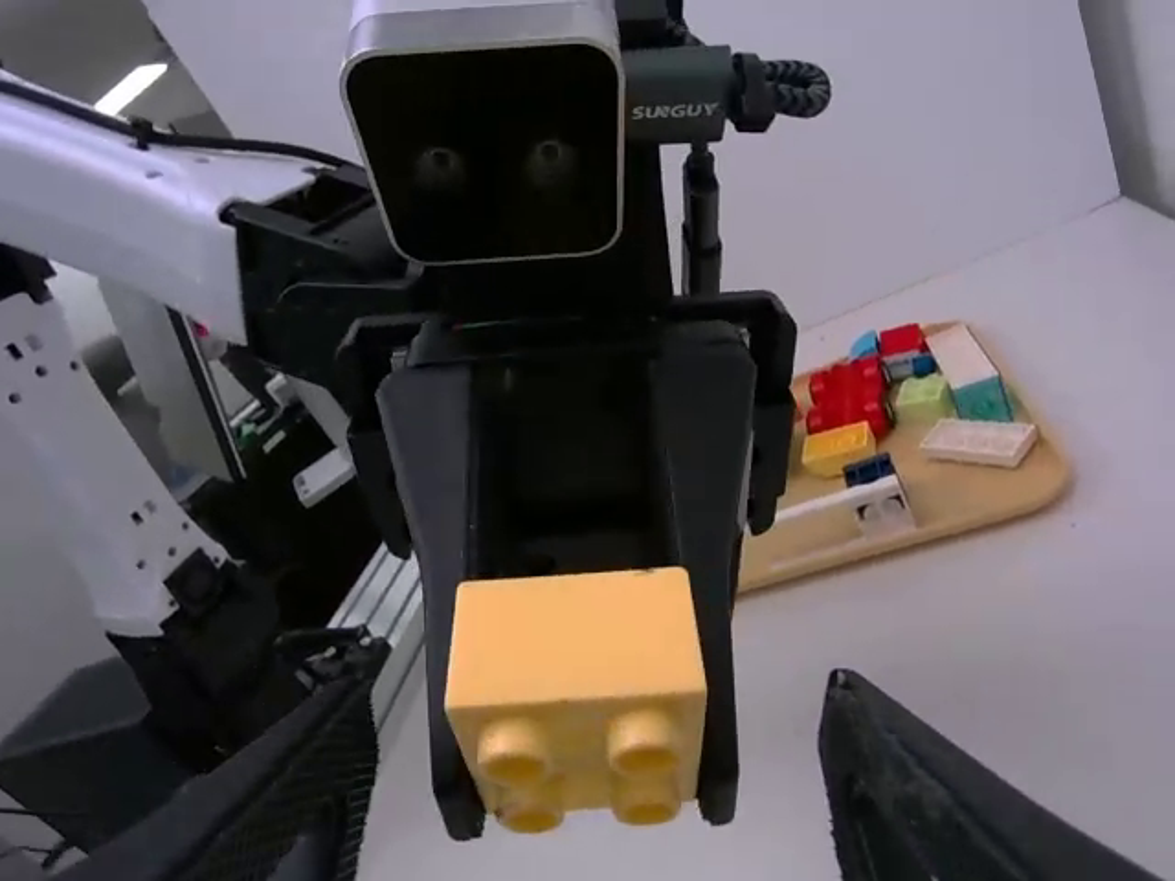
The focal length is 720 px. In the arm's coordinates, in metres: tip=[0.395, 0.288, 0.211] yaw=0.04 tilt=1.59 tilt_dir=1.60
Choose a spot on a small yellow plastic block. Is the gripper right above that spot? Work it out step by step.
Small yellow plastic block: pixel (577, 674)
Where the gripper would land: (594, 712)
Gap right in the picture ≈ 0.004 m
Gap up in the picture ≈ -0.005 m, ignoring height (the point only appears above the landing spot because of the viewpoint)
Picture right, in the arm's axes = (cos(yaw), sin(yaw)) = (cos(0.04), sin(0.04)) = (0.999, 0.040)
Picture up, in the arm's axes = (-sin(yaw), cos(yaw)) = (-0.040, 0.999)
Move = gap right × picture right + gap up × picture up = 0.004 × (0.999, 0.040) + (-0.005) × (-0.040, 0.999) = (0.004, -0.005) m
Goal = tip + move = (0.395, 0.288) + (0.004, -0.005) = (0.399, 0.283) m
Length of the move = √(0.004² + (-0.005)²) = 0.006 m
Lined up (within 0.02 m)? 0.006 < 0.02, so yes
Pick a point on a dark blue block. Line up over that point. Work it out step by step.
Dark blue block: pixel (863, 472)
Where the gripper would land: (594, 712)
Gap right in the picture ≈ 0.091 m
Gap up in the picture ≈ 0.347 m
Picture right, in the arm's axes = (cos(yaw), sin(yaw)) = (cos(0.04), sin(0.04)) = (0.999, 0.040)
Picture up, in the arm's axes = (-sin(yaw), cos(yaw)) = (-0.040, 0.999)
Move = gap right × picture right + gap up × picture up = 0.091 × (0.999, 0.040) + 0.347 × (-0.040, 0.999) = (0.077, 0.350) m
Goal = tip + move = (0.395, 0.288) + (0.077, 0.350) = (0.472, 0.638) m
Length of the move = √(0.077² + 0.350²) = 0.358 m
Lined up before the move (within 0.02 m)? 0.358 ≥ 0.02, so no
